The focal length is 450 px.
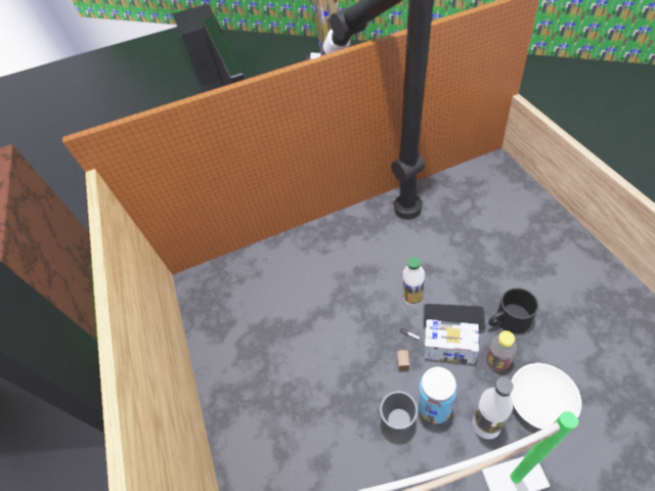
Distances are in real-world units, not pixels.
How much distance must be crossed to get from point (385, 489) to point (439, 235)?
0.789 metres

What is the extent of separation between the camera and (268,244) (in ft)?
4.451

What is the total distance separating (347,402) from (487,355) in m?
0.342

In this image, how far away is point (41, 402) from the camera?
7.197 feet

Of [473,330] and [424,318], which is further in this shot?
[424,318]

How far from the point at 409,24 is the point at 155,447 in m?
0.891

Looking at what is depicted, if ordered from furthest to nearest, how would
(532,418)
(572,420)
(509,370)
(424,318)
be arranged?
(424,318)
(509,370)
(532,418)
(572,420)

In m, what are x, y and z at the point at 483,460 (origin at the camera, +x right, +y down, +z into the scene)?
(0.229, 0.316, 0.645)

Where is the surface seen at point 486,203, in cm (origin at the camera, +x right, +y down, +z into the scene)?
(48.6, -12.9, 133.9)

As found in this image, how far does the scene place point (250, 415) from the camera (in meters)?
1.045

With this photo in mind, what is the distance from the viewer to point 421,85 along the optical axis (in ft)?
3.240

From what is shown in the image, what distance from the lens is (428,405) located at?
89.6 centimetres

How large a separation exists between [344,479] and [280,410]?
208 mm

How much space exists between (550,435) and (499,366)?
0.393 m

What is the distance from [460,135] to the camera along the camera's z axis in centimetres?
136.2

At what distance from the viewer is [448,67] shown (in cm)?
116.2

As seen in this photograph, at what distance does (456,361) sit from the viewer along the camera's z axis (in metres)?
1.044

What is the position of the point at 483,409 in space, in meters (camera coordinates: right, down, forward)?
(0.299, 0.315, 0.842)

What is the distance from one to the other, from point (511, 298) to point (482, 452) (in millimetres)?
372

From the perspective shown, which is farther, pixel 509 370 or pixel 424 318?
pixel 424 318

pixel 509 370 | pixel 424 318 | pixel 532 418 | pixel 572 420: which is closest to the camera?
pixel 572 420

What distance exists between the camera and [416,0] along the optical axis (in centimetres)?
83.6
